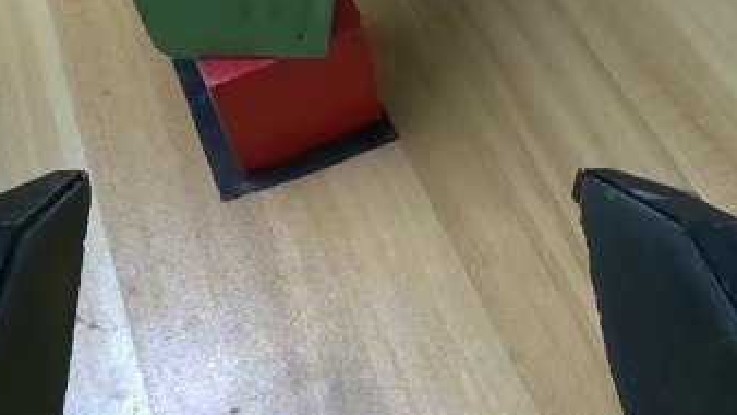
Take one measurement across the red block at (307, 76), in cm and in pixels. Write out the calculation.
True size ≈ 4.0 cm
Opposite edges: (219, 117), (370, 48)
Apparent size = √((370 - 219)² + (117 - 48)²) = 166 px
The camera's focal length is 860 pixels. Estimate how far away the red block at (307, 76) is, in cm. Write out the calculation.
Depth = focal length × true size / apparent size = 860 × 4.0 / 166 = 20.7 cm
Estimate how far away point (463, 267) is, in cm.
20.0
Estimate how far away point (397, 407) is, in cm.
18.5
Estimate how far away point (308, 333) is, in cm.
19.8
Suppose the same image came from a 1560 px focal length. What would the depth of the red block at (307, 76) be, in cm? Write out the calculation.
Depth = focal length × true size / apparent size = 1560 × 4.0 / 166 = 37.6 cm
